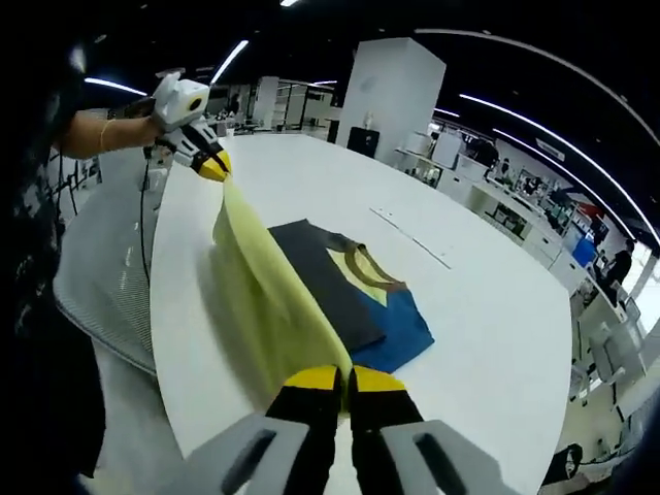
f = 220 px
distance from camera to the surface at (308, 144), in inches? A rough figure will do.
52 inches
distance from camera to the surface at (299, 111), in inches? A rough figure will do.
199 inches
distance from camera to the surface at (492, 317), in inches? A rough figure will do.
14 inches
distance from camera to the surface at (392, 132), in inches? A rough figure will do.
96 inches
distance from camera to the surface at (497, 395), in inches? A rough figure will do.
9 inches
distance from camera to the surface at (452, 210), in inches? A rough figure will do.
32 inches
